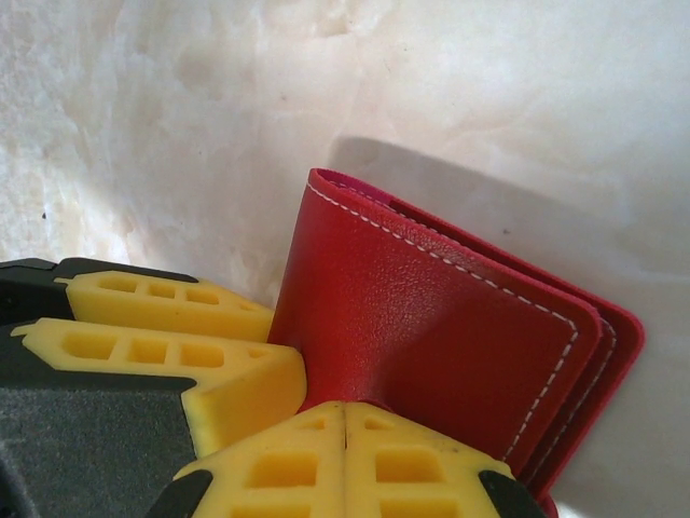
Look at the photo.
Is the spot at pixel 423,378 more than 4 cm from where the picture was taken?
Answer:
yes
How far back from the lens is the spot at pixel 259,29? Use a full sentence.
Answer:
Along the camera's viewing axis, the spot at pixel 259,29 is 13.0 cm out.
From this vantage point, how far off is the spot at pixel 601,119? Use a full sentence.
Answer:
The camera's distance to the spot at pixel 601,119 comes out to 7.5 cm.
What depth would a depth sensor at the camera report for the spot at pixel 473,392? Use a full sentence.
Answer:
The range from the camera to the spot at pixel 473,392 is 8.1 cm.
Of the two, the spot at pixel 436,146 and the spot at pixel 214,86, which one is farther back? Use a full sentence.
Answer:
Between the spot at pixel 436,146 and the spot at pixel 214,86, the object deeper in the scene is the spot at pixel 214,86.
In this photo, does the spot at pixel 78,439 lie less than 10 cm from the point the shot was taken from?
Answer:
yes
